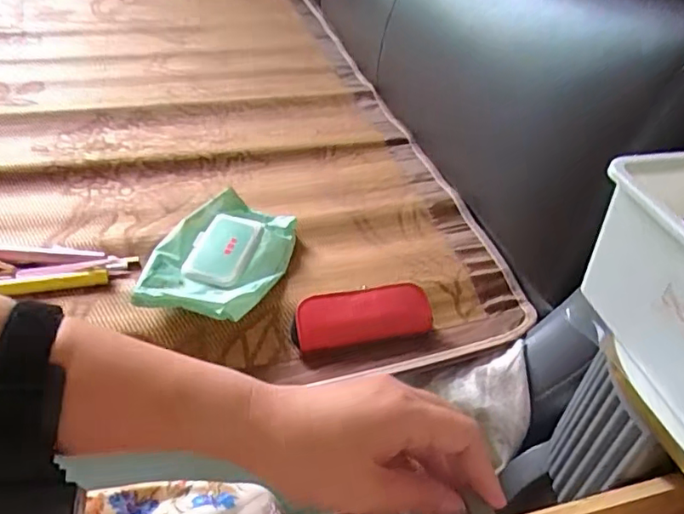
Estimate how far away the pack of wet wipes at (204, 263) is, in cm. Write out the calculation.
Endpoints: (231, 188), (177, 308)
True size ≈ 14.6 cm
Apparent size = √((231 − 177)² + (308 − 188)²) = 132 px
Focal length ≈ 560 px
Depth = focal length × true size / apparent size = 560 × 14.6 / 132 = 61.9 cm
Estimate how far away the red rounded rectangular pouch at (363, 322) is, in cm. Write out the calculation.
Endpoints: (294, 326), (430, 306)
True size ≈ 13.9 cm
Apparent size = √((430 − 294)² + (326 − 306)²) = 137 px
Depth = focal length × true size / apparent size = 560 × 13.9 / 137 = 56.8 cm
